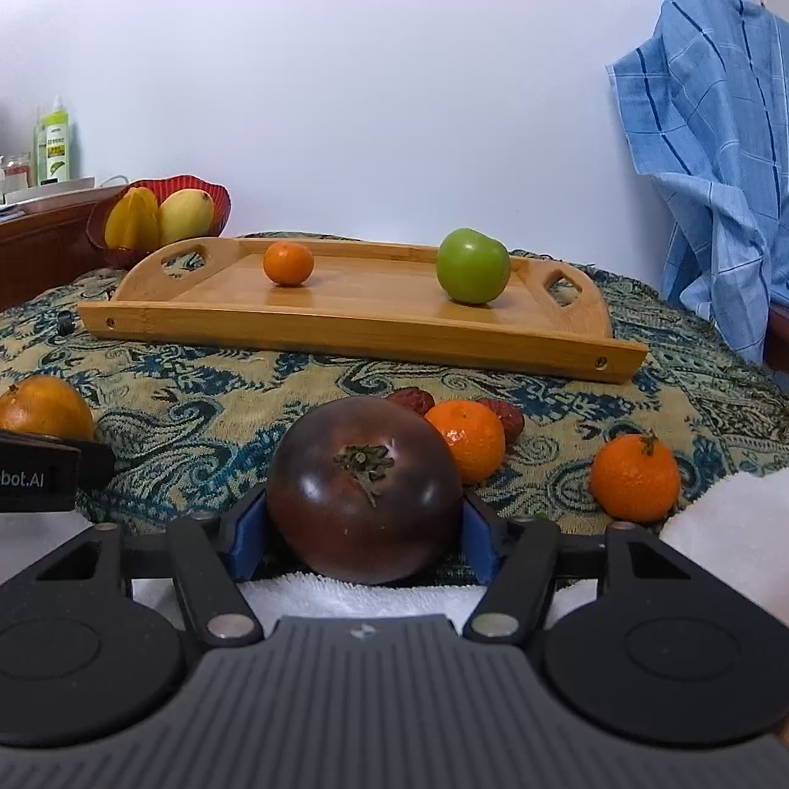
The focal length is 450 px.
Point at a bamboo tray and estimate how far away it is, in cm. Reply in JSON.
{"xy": [371, 300], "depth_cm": 34.1}
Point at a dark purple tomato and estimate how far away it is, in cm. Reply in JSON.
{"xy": [365, 483], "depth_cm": 11.5}
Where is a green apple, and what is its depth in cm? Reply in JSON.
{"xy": [473, 261], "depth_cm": 31.8}
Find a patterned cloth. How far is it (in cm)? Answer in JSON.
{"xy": [193, 423], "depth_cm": 21.1}
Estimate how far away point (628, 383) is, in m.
0.252
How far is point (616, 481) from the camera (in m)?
0.156
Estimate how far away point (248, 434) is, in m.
0.203
